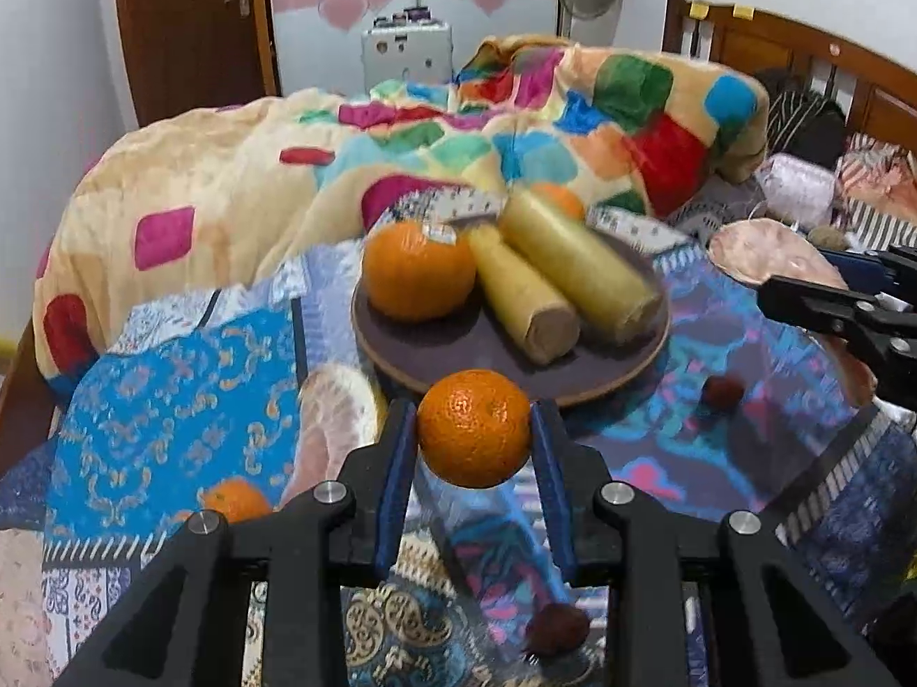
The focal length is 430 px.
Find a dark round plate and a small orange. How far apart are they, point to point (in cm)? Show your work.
Dark round plate: pixel (418, 355), depth ≈ 23.2 cm
Small orange: pixel (472, 419), depth ≈ 11.2 cm
Difference across the image ≈ 3.1 cm
Depth difference = 23.2 − 11.2 = 12.0 cm
Straight-line distance = √(difference across the image² + depth difference²) = √(3.1² + 12.0²) = 12.4 cm
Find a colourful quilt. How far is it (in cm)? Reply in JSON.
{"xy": [201, 198], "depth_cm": 46.0}
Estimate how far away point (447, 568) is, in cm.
14.9
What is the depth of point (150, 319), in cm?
33.6
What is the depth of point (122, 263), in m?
0.408
